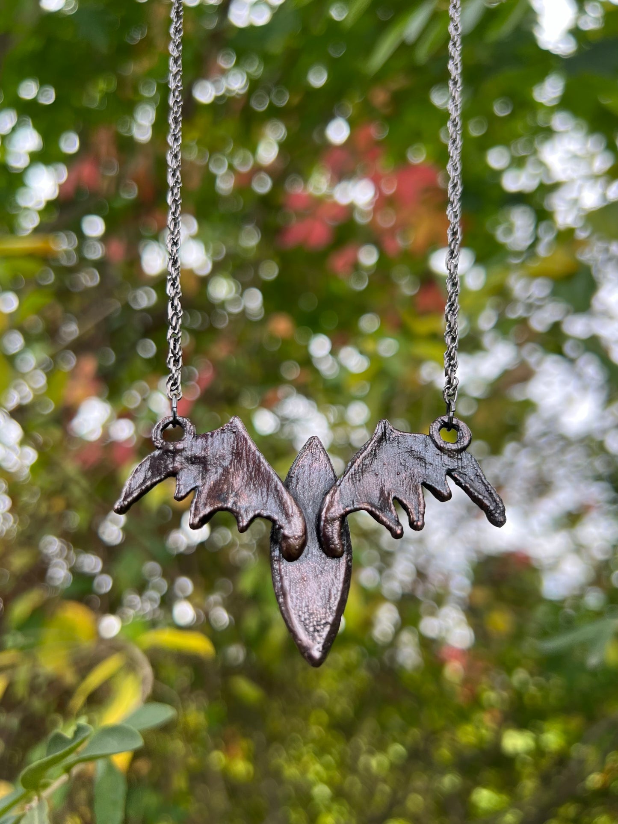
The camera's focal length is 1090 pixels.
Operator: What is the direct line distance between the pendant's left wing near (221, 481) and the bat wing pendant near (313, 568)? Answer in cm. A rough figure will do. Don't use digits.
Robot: two centimetres
